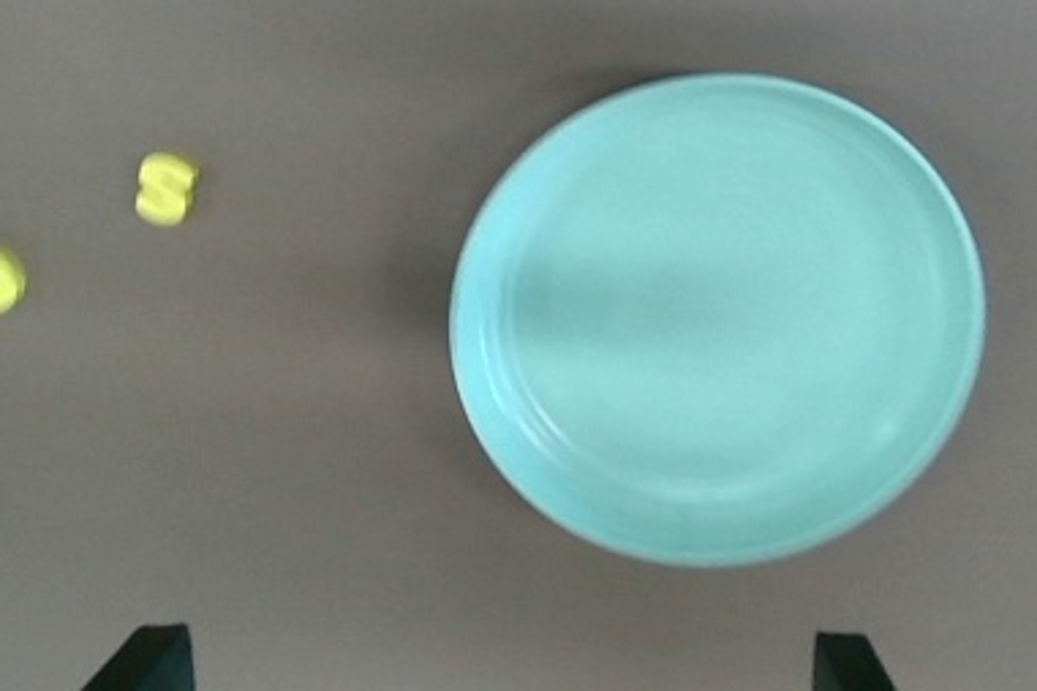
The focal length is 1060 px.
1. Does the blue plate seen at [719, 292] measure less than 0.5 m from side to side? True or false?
True
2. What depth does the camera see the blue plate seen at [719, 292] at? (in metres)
0.408 m
